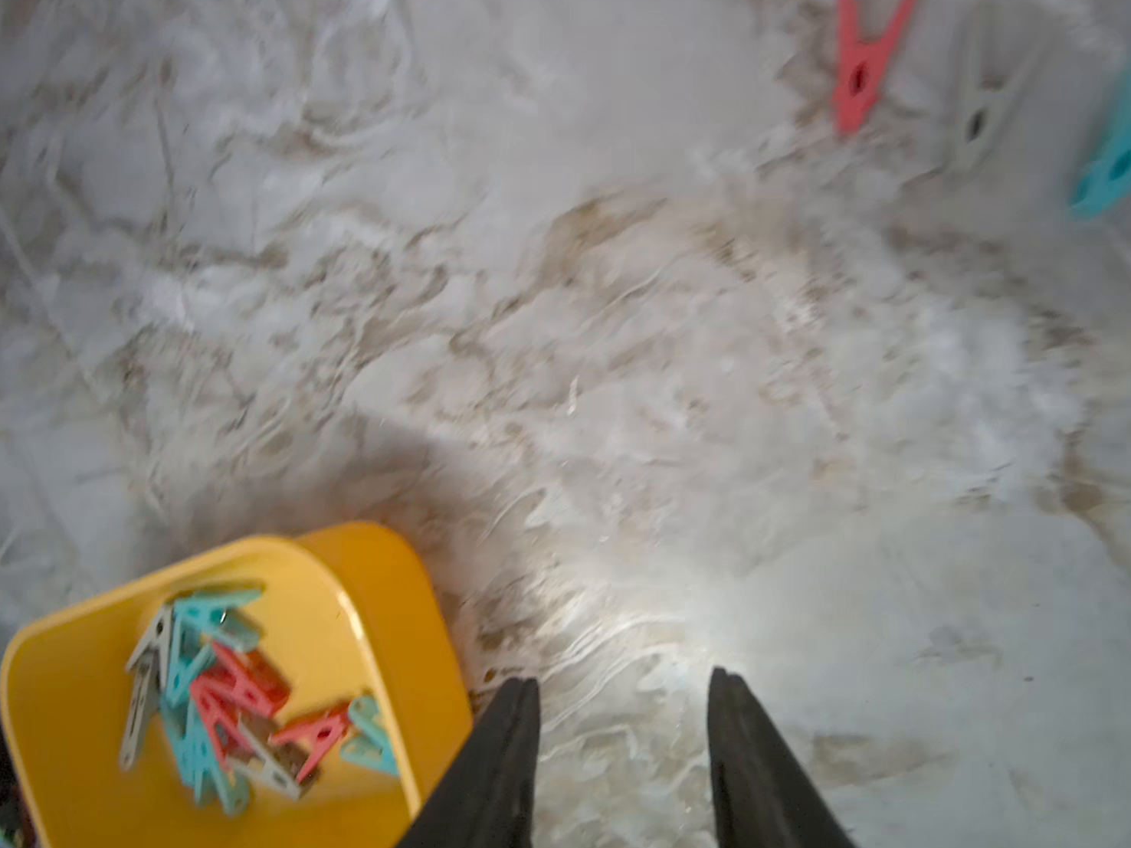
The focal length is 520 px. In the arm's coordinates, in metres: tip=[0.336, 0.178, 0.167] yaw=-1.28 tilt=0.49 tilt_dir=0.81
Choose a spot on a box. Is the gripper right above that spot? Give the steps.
Box: at (83, 669)
Where the gripper would land: (713, 513)
Gap right in the image: about -0.360 m
Gap up in the image: about -0.102 m
Image right, in the arm's axes = (cos(yaw), sin(yaw)) = (cos(-1.28), sin(-1.28)) = (0.287, -0.958)
Image up, in the arm's axes = (-sin(yaw), cos(yaw)) = (0.958, 0.287)
Move = gap right * image right + gap up * image up = -0.360 * (0.287, -0.958) + (-0.102) * (0.958, 0.287) = (-0.201, 0.316) m
Target = tip + move = (0.336, 0.178) + (-0.201, 0.316) = (0.135, 0.494) m
Distance to move = sqrt((-0.201)^2 + 0.316^2) = 0.375 m
Lined up (within 0.02 m)? 0.375 >= 0.02, so no
